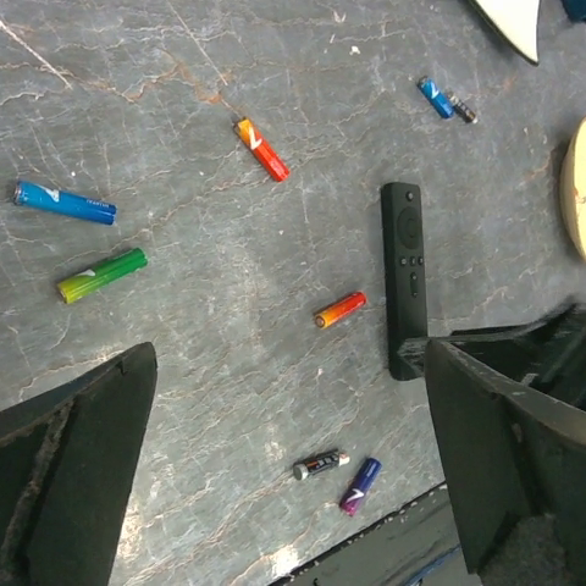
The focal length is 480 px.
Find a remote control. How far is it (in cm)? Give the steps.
Location: (401, 198)
Edges: (400, 183), (409, 379)
Size in pixels = √((409 − 400)² + (379 − 183)²) = 196 px
Physical size ≈ 14.9 cm
Distance = focal length × physical size / size in pixels = 480 × 14.9 / 196 = 36.5 cm
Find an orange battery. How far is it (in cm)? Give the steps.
Location: (248, 133)
Edges: (239, 121), (284, 179)
Size in pixels = √((284 − 239)² + (179 − 121)²) = 73 px
Physical size ≈ 4.3 cm
Distance = focal length × physical size / size in pixels = 480 × 4.3 / 73 = 28.3 cm
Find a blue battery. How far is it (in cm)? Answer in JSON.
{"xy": [28, 194], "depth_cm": 20.5}
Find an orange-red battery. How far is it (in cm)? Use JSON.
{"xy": [346, 305], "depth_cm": 32.7}
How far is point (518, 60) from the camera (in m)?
0.509
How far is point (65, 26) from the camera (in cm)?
22.4
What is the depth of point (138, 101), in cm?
24.6
